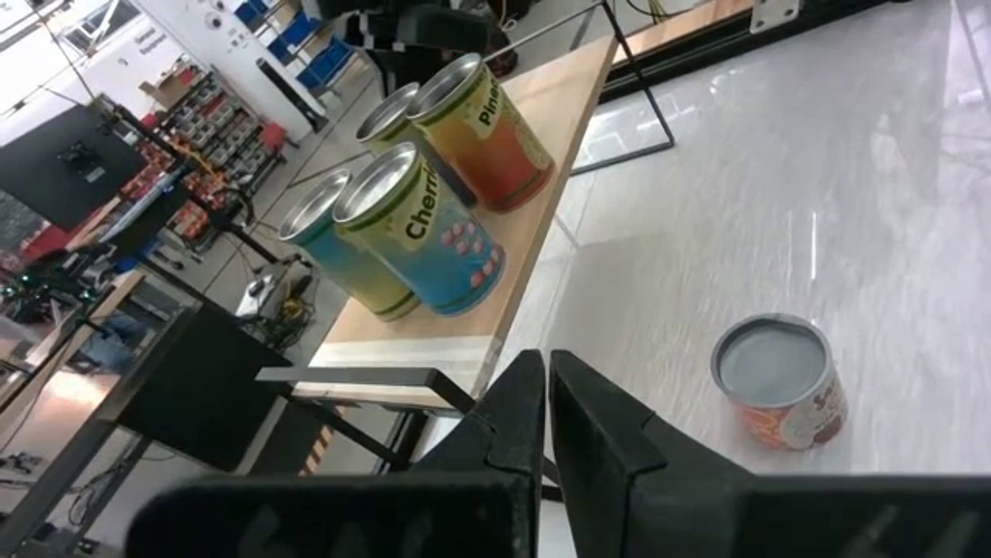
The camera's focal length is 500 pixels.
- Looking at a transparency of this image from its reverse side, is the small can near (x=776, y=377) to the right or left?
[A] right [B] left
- B
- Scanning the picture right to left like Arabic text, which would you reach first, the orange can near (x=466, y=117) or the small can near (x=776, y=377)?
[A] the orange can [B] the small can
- B
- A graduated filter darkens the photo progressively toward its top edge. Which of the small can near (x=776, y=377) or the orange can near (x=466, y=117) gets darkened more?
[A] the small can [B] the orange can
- B
